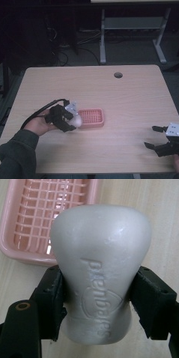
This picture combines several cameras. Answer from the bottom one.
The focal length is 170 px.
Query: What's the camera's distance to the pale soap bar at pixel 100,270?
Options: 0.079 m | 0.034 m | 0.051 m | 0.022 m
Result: 0.079 m
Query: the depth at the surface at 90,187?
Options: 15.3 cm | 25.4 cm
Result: 15.3 cm
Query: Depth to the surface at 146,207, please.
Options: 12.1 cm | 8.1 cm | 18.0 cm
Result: 18.0 cm
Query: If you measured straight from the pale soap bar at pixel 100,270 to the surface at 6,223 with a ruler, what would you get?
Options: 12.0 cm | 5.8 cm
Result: 12.0 cm
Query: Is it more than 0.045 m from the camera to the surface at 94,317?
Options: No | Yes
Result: Yes
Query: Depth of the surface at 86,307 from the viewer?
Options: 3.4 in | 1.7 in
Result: 3.4 in
